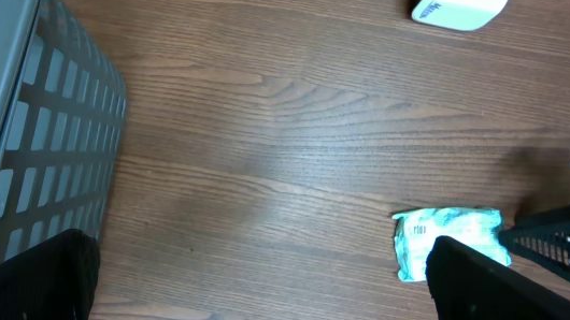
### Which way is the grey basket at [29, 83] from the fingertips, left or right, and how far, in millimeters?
121 mm to the left

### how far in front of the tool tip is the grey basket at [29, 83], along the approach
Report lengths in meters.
0.102 m

